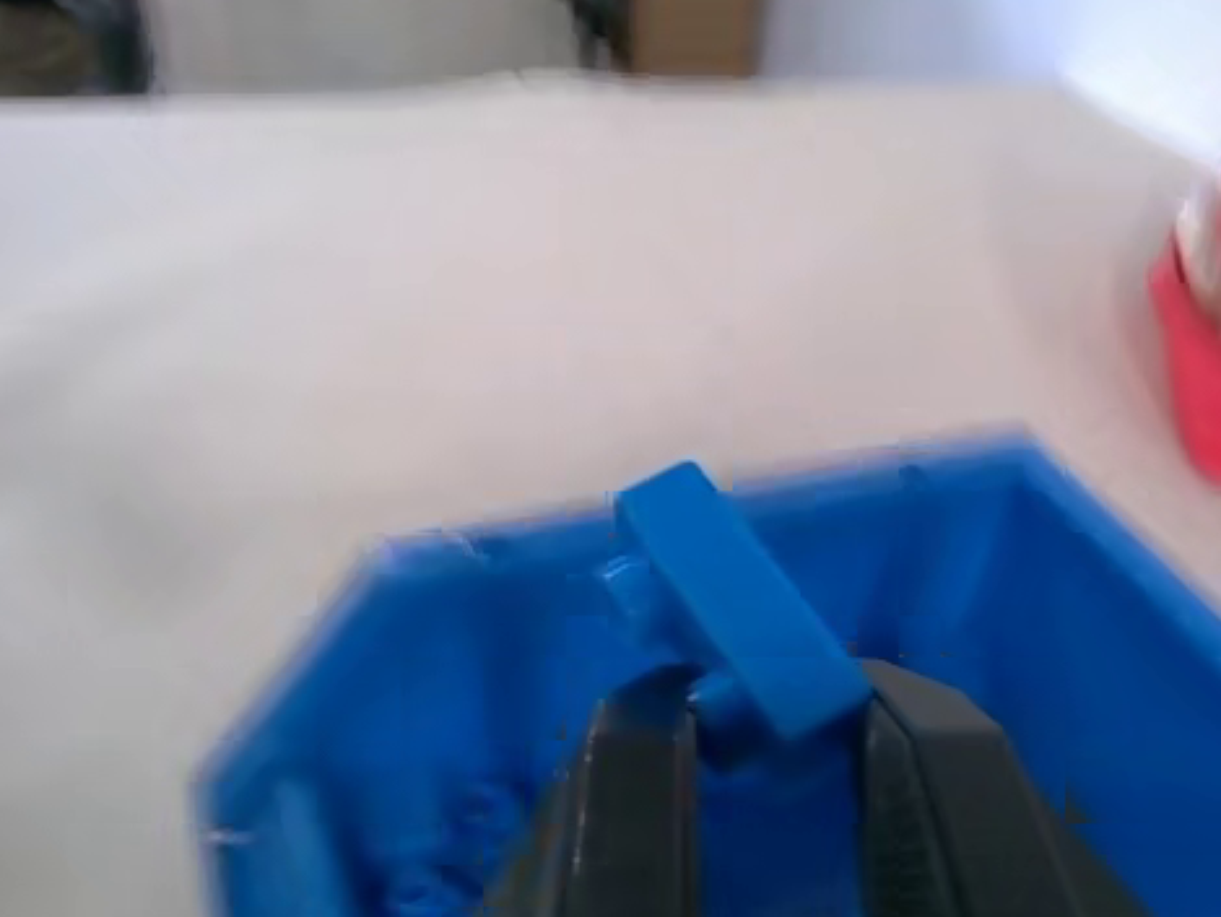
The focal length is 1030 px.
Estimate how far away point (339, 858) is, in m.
0.17
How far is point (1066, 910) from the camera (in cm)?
6.3
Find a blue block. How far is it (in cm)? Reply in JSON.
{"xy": [694, 583], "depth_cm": 9.8}
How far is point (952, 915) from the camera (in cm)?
6.3
